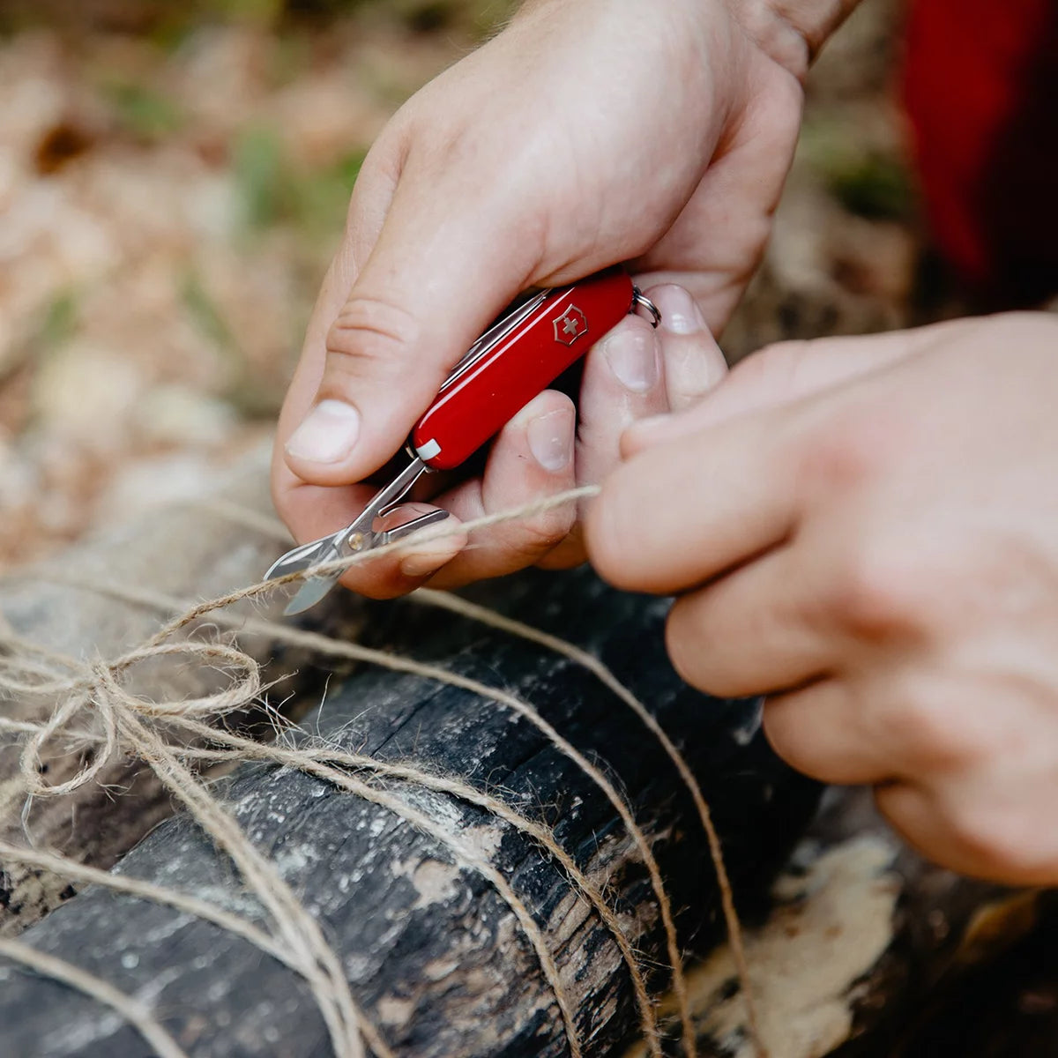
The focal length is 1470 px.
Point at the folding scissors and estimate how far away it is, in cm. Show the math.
Location: (478, 407)
Opposite edges: (285, 610), (618, 268)
Size in the image = √((618 - 285)² + (610 - 268)²) = 477 px
Actual size ≈ 9.3 cm
Distance from the camera = focal length · actual size / size in the image = 1470 · 9.3 / 477 = 28.7 cm
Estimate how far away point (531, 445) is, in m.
0.292
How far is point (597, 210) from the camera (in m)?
0.298
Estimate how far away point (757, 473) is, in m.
0.230
